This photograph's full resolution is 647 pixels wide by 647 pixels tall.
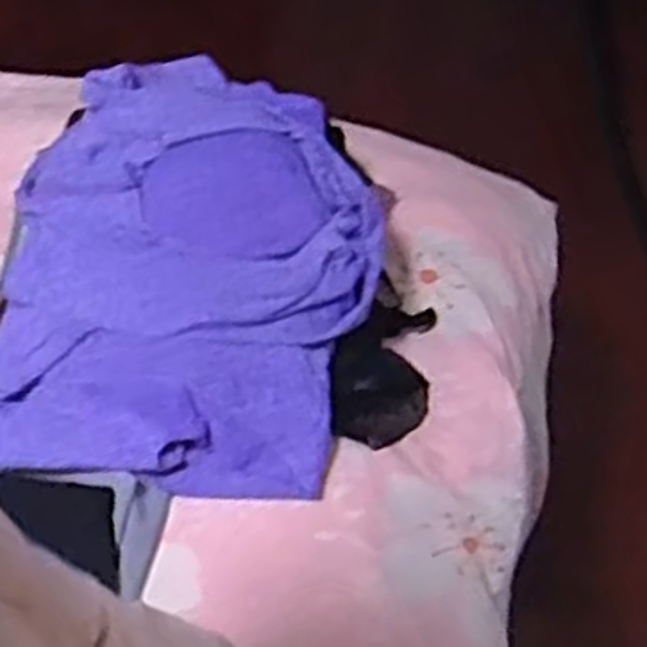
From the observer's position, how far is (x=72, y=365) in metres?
0.87

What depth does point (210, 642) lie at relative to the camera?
777mm

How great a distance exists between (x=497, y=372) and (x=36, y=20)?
1942 mm

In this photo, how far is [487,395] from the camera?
96.7cm

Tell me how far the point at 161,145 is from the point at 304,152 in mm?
135

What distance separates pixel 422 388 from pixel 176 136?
0.31 metres

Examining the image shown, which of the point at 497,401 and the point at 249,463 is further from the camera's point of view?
the point at 497,401

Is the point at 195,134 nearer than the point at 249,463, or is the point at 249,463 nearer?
the point at 249,463

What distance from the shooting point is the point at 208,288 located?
88.6cm

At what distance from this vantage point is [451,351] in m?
1.01

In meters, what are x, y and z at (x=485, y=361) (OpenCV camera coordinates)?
(0.150, 0.036, 0.997)

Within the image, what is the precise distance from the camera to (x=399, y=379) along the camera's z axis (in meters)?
0.97

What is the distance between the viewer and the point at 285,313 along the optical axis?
2.964 feet

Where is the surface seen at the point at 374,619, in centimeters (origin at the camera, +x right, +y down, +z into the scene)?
(4.1, 23.6, 85.2)

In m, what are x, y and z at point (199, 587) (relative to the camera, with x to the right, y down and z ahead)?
(-0.094, 0.202, 0.832)

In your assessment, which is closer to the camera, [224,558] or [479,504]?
[224,558]

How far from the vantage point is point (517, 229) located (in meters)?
1.19

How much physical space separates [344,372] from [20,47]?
1.96m

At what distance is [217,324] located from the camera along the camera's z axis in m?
0.88

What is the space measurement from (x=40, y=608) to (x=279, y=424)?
408 mm

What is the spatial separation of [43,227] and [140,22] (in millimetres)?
1697
